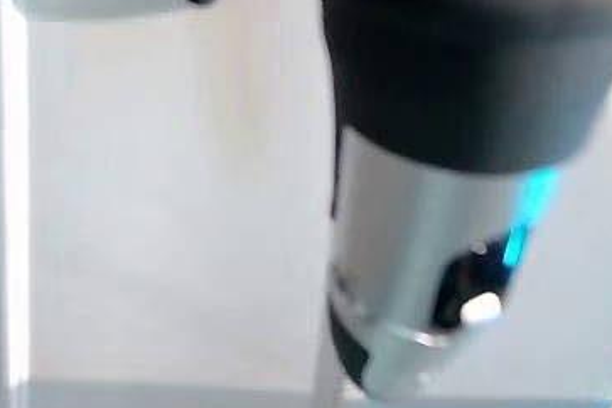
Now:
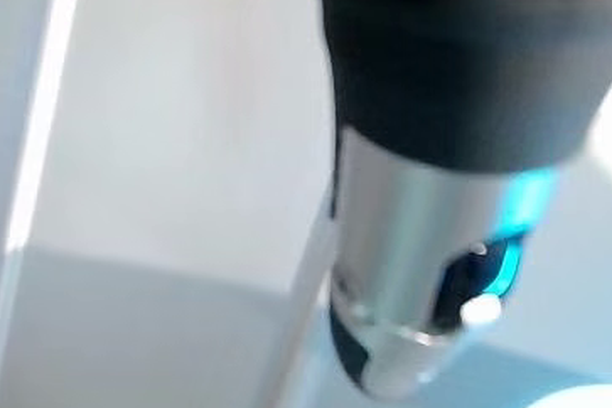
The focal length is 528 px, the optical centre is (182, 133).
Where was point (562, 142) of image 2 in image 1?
on the gripper
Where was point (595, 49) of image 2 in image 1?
on the gripper
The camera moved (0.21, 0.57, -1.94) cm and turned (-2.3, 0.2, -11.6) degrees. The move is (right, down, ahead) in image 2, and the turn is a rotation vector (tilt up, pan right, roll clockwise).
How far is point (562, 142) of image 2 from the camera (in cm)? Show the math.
Same point in image 1: it moves with the camera, so can't triangulate
Depth ~ 5.7 cm
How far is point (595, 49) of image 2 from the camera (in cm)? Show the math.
Same point in image 1: it moves with the camera, so can't triangulate
Depth ~ 5.1 cm
